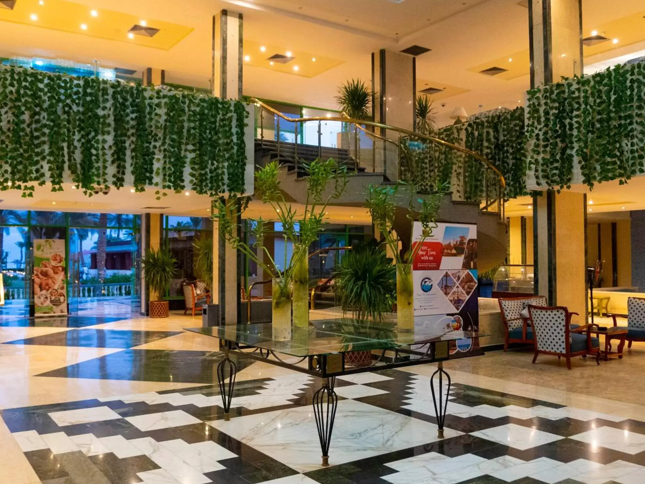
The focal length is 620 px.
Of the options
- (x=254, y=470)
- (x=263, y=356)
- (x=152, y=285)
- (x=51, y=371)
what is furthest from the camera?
(x=152, y=285)

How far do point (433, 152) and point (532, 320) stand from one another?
3870mm

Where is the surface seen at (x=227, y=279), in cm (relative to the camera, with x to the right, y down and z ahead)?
(-169, 67, 1109)

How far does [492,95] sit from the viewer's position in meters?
17.9

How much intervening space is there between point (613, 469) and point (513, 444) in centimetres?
84

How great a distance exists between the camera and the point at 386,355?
9328 mm

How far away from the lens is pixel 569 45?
1037 cm

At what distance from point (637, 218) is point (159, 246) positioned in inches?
569

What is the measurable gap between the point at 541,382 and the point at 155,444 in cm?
494

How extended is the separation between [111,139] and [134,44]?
5027mm

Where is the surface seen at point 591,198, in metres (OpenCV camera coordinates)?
(6.00, -0.97, 13.71)

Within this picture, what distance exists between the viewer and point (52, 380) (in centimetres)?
829

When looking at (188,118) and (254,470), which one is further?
(188,118)

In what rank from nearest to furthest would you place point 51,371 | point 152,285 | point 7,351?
point 51,371 → point 7,351 → point 152,285

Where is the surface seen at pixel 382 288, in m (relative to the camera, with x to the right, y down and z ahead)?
(0.81, 0.62, 8.32)

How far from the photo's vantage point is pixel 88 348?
11079mm

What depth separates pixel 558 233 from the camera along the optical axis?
1025 centimetres

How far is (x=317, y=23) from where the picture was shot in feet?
39.7

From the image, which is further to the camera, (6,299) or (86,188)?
(6,299)

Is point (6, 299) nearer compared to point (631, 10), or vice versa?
point (631, 10)

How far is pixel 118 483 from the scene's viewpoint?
4433 millimetres

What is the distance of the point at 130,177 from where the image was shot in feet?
31.7

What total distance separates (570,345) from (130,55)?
37.0ft
